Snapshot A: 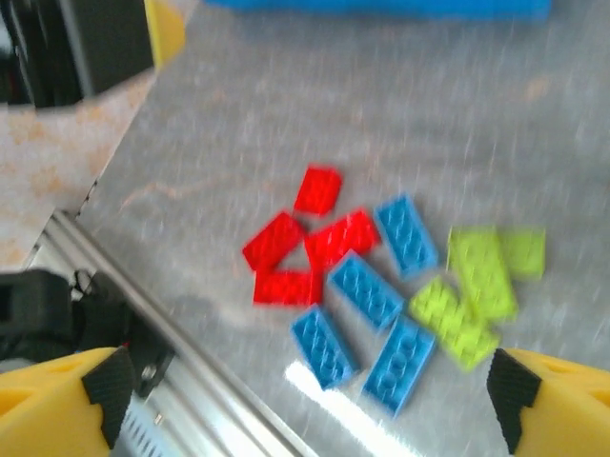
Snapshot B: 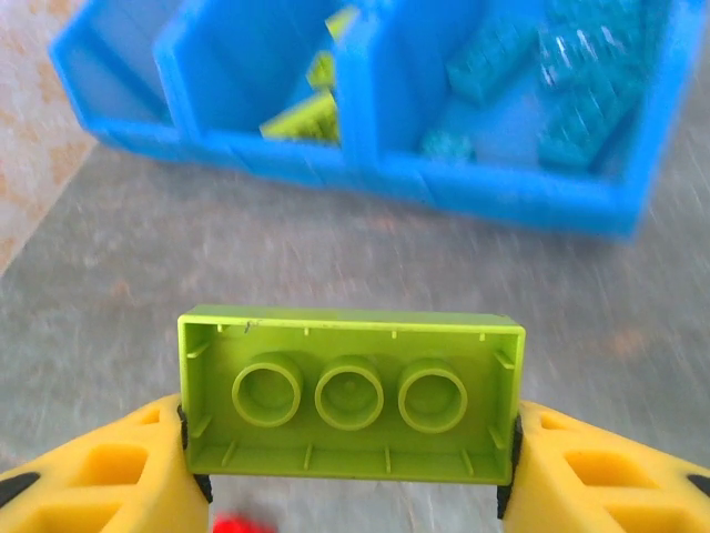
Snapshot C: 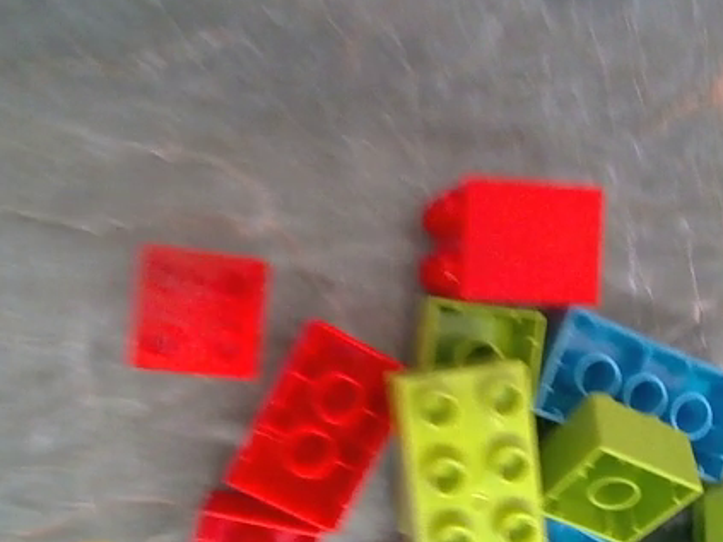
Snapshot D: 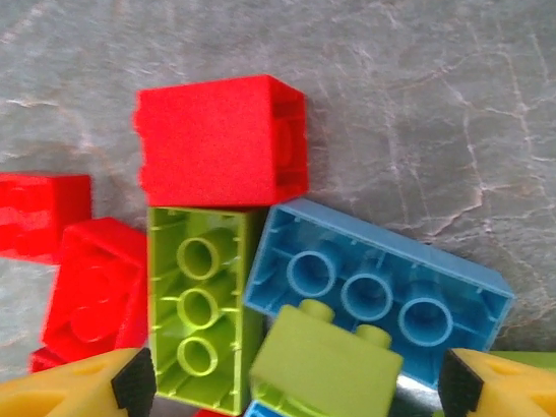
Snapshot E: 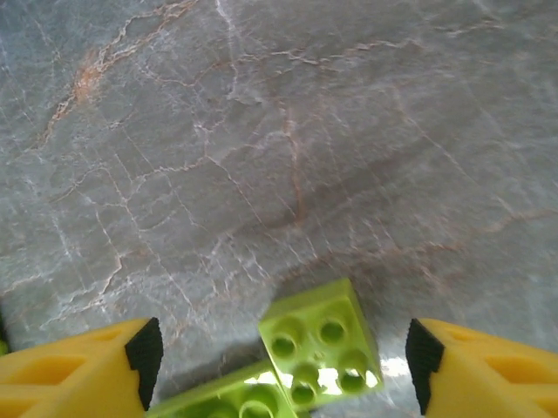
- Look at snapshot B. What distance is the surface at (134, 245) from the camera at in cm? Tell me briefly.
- About 39.3 centimetres.
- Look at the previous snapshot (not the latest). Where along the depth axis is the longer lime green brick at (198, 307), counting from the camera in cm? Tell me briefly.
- Its depth is about 12.6 centimetres.
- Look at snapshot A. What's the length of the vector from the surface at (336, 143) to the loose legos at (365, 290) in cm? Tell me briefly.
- It's about 16.2 centimetres.
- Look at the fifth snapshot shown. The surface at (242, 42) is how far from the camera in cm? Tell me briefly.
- About 12.2 centimetres from the camera.
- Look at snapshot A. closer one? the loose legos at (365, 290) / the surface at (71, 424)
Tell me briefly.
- Going with the surface at (71, 424).
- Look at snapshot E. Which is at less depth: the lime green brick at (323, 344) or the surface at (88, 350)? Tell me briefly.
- Closer: the surface at (88, 350)
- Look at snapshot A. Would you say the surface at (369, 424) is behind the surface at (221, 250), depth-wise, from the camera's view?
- No.
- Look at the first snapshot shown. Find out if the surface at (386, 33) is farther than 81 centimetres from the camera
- No.
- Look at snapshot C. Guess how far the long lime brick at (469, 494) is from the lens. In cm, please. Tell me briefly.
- Close to 15.5 centimetres.
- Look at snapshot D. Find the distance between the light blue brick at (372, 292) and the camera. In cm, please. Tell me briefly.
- Around 11.0 centimetres.
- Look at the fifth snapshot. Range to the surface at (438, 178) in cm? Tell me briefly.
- 11.3 centimetres.
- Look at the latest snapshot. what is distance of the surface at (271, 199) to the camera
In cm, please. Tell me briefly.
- About 12.5 centimetres.
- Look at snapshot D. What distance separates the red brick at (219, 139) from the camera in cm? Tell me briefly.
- Looks like 10.2 centimetres.
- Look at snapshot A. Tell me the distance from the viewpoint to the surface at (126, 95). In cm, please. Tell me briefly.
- 66.5 centimetres.
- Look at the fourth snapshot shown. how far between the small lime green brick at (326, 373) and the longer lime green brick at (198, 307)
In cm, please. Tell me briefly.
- About 5.2 centimetres.
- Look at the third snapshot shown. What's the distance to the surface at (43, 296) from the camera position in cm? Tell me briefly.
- Approximately 18.8 centimetres.
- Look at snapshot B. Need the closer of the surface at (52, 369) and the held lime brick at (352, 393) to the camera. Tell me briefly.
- Looks like the held lime brick at (352, 393).
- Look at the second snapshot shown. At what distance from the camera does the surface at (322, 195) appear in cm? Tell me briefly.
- I'd say 34.2 centimetres.
